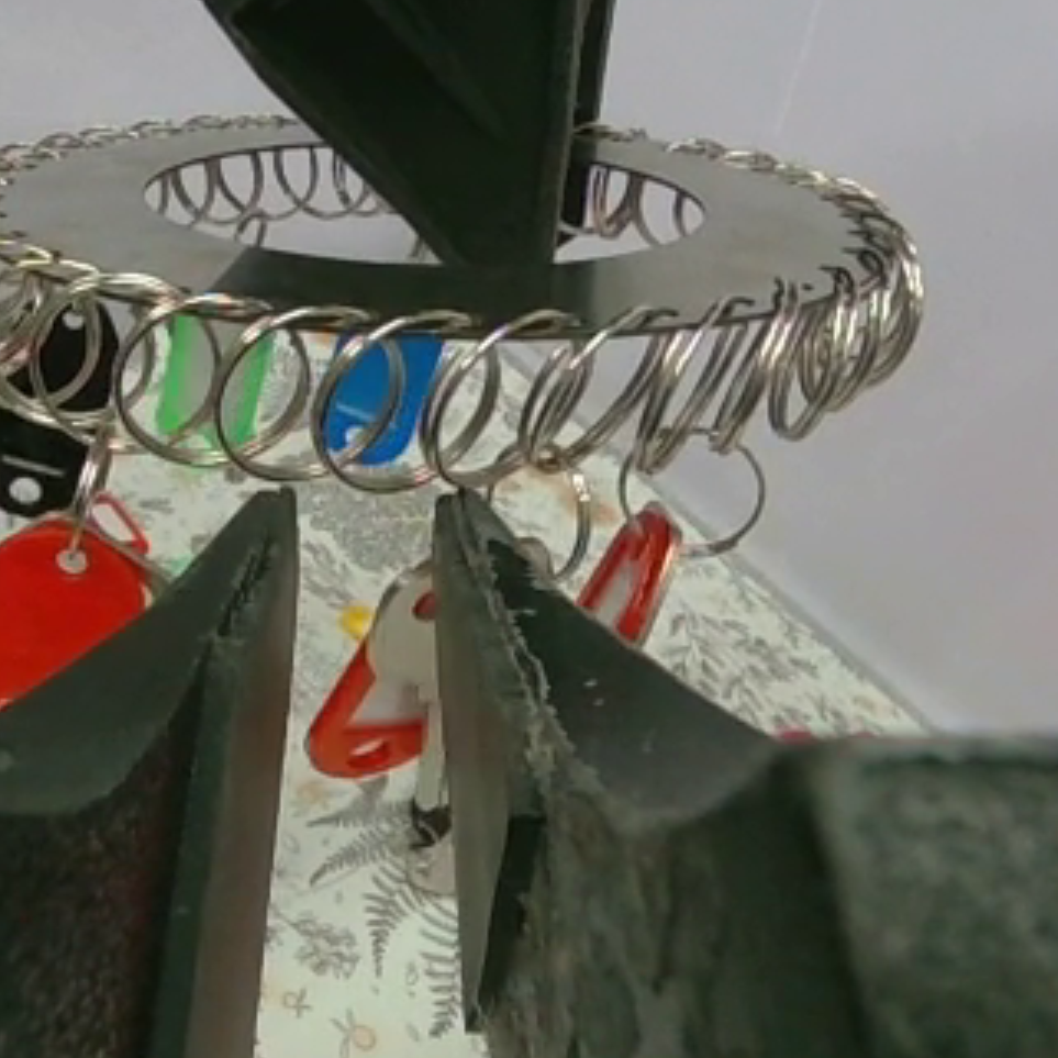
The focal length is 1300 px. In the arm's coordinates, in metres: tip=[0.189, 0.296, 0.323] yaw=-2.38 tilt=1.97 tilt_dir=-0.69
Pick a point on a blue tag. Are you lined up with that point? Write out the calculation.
Blue tag: at (374, 393)
Going straight down, the gripper lands at: (368, 518)
Offset right in the image ≈ -0.004 m
Offset up in the image ≈ -0.001 m
Image right, in the arm's axes = (cos(yaw), sin(yaw)) = (cos(-2.38), sin(-2.38)) = (-0.724, -0.690)
Image up, in the arm's axes = (-sin(yaw), cos(yaw)) = (0.690, -0.724)
Move = offset right × image right + offset up × image up = -0.004 × (-0.724, -0.690) + (-0.001) × (0.690, -0.724) = (0.002, 0.003) m
Target = tip + move = (0.189, 0.296) + (0.002, 0.003) = (0.191, 0.299) m
Distance to move = √(0.002² + 0.003²) = 0.004 m
Lined up (within 0.02 m)? 0.004 < 0.02, so yes
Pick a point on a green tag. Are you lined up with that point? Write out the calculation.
Green tag: at (182, 387)
Going straight down, the gripper lands at: (368, 518)
Offset right in the image ≈ -0.024 m
Offset up in the image ≈ 0.004 m
Image right, in the arm's axes = (cos(yaw), sin(yaw)) = (cos(-2.38), sin(-2.38)) = (-0.724, -0.690)
Image up, in the arm's axes = (-sin(yaw), cos(yaw)) = (0.690, -0.724)
Move = offset right × image right + offset up × image up = -0.024 × (-0.724, -0.690) + 0.004 × (0.690, -0.724) = (0.020, 0.014) m
Target = tip + move = (0.189, 0.296) + (0.020, 0.014) = (0.209, 0.310) m
Distance to move = √(0.020² + 0.014²) = 0.024 m
Lined up (within 0.02 m)? 0.024 ≥ 0.02, so no
